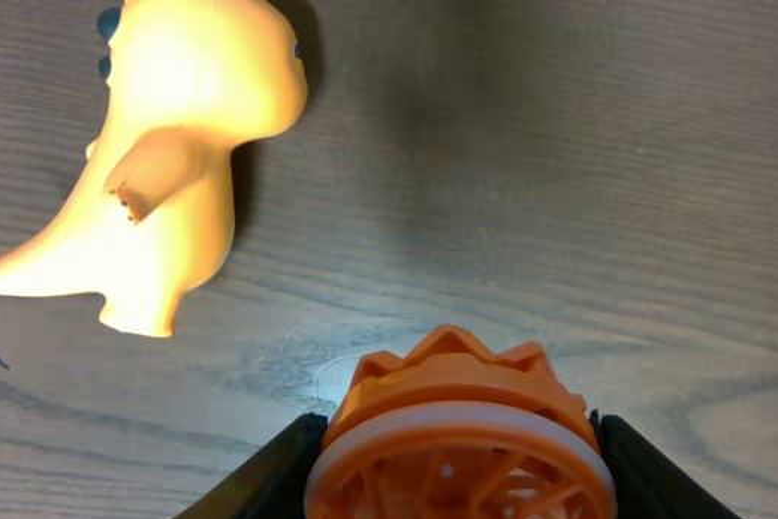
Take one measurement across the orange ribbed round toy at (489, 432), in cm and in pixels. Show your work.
Real span ~ 4.1 cm
Edge pixels: (328, 432), (591, 432)
Span in pixels = 591 - 328 = 263 px
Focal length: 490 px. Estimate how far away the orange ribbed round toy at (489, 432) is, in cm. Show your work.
Depth = focal length * real span / span in pixels = 490 * 4.1 / 263 = 7.6 cm
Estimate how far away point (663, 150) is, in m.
0.245
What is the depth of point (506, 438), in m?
0.067
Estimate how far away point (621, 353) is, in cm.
25.2
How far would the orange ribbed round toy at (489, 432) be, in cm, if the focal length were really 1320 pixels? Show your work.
Depth = focal length * real span / span in pixels = 1320 * 4.1 / 263 = 20.6 cm
